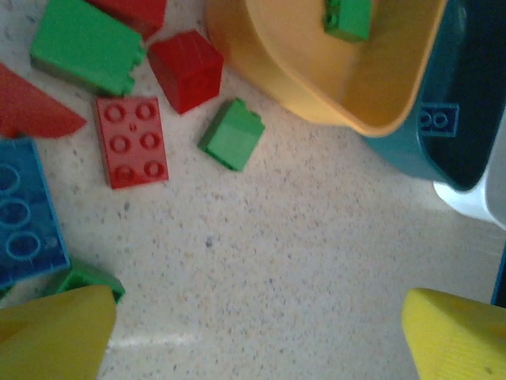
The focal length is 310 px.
- right or left: to end up in the horizontal centre of the frame, which way does the blue lego at column 32, row 245 move?
- right
- Left or right: which way does the orange-yellow bin at column 330, row 81 travel to reach the dark teal bin at column 464, row 77 in this shot?
- right
- If the blue lego at column 32, row 245 stays put, does the orange-yellow bin at column 330, row 81 need a nudge closer to the camera or farther from the camera to meet it?
- closer
- If the robot picked up the blue lego at column 32, row 245 and carried it over to the chunky green brick at column 231, row 138, would it move up or down in the image?
- up
